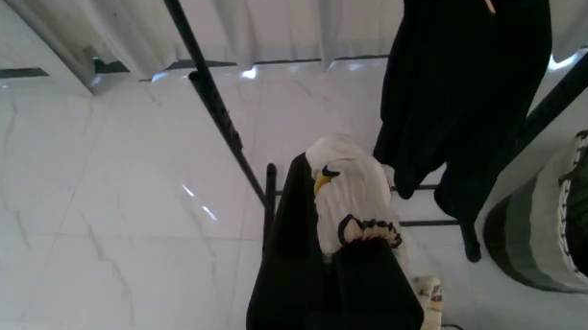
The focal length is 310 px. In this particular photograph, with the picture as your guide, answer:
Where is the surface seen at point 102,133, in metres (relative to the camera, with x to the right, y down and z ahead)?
(-0.944, -0.154, 1.519)

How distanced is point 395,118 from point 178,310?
0.978m

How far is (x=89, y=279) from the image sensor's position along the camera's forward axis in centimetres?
118.1

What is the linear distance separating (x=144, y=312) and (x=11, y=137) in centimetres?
123.3

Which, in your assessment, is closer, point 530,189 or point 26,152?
point 530,189

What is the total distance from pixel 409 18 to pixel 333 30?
0.956m

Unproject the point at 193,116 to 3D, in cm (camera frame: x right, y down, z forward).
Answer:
(-48.4, -23.5, 151.1)

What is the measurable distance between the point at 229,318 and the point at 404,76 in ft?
3.119

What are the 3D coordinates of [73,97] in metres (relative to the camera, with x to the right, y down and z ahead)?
(-1.189, -0.367, 1.656)

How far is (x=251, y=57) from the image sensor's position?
1568mm

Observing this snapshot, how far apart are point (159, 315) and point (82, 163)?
83.2 cm

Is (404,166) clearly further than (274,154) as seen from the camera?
No

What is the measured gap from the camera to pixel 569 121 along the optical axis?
50.16 inches

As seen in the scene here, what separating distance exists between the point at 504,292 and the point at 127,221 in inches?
55.96

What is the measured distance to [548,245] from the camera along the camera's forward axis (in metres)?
0.701

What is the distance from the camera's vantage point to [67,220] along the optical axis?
1.319 m

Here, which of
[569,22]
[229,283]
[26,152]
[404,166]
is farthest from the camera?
[26,152]

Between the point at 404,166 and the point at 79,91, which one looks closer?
the point at 404,166

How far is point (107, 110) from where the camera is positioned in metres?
1.586

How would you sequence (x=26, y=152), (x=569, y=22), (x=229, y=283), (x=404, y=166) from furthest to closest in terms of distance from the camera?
(x=26, y=152), (x=569, y=22), (x=229, y=283), (x=404, y=166)

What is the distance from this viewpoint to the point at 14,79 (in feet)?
5.802

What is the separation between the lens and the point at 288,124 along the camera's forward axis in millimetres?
1436

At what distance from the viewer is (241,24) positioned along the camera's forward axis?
140.4 centimetres
